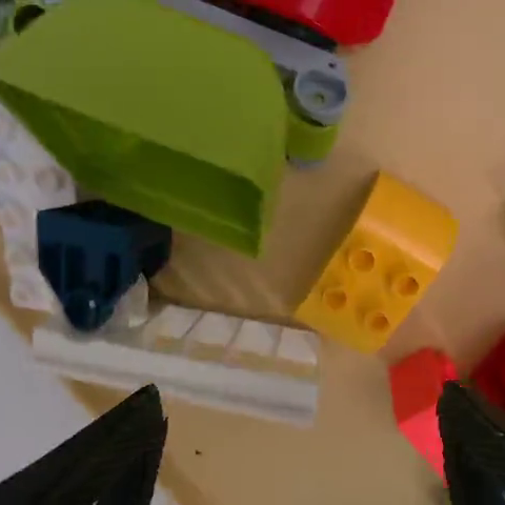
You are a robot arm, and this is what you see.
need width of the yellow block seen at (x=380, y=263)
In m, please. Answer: 0.031
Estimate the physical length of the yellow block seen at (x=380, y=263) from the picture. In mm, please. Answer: 58
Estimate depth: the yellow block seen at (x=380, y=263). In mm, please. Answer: 131
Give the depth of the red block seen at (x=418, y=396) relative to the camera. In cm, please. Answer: 14.6
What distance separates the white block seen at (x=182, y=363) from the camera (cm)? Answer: 13.2
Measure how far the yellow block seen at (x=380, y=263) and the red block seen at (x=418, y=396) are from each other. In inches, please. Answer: 2.1
